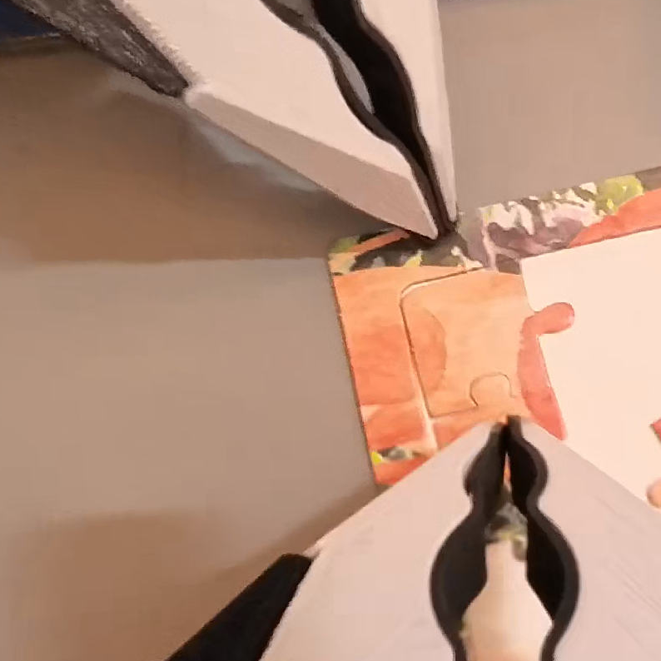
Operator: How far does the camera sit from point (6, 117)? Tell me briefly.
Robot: 224 mm from the camera.
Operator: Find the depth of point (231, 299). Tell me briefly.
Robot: It's about 194 mm away.
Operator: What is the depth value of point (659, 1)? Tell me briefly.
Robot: It's roughly 180 mm from the lens.
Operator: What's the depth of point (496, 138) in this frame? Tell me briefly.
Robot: It's 184 mm away.
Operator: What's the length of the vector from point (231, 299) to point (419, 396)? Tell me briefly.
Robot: Roughly 56 mm.
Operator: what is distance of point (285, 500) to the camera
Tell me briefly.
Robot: Looks like 177 mm.
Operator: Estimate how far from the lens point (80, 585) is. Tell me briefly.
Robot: That's 187 mm.
